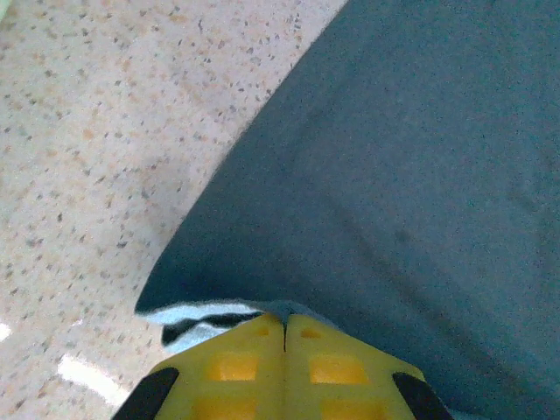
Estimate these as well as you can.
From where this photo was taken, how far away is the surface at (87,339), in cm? Close to 15.8 centimetres.
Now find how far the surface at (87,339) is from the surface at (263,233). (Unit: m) I'd say 0.098 metres.
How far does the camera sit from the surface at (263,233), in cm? It's about 18.5 centimetres away.
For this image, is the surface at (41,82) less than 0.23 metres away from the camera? yep
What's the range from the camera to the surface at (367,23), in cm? Depth: 19.5 centimetres.
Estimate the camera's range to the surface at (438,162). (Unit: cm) Its depth is about 22.0 centimetres.
